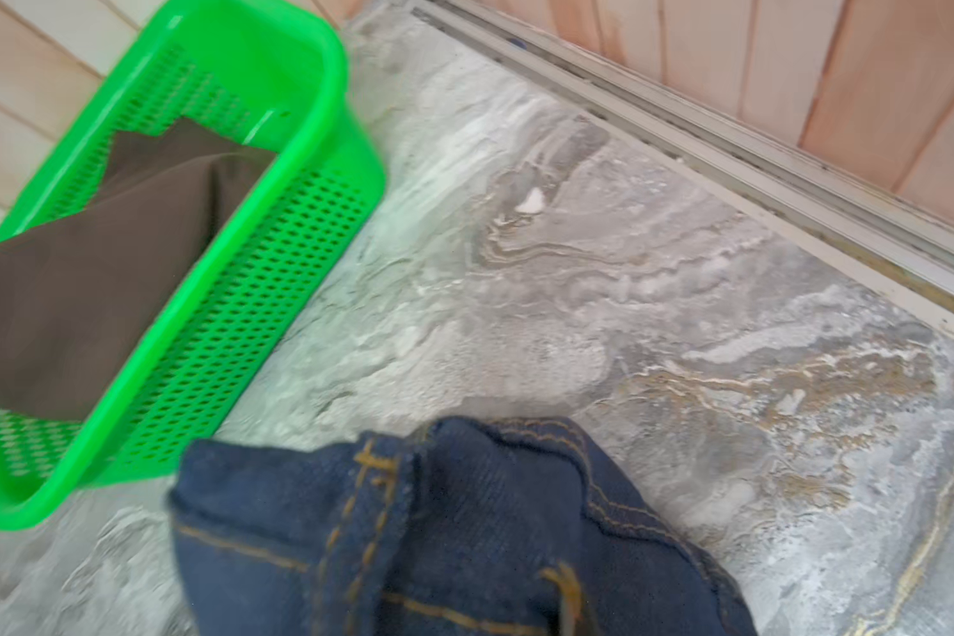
green basket visible - Yep
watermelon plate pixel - No watermelon plate in view
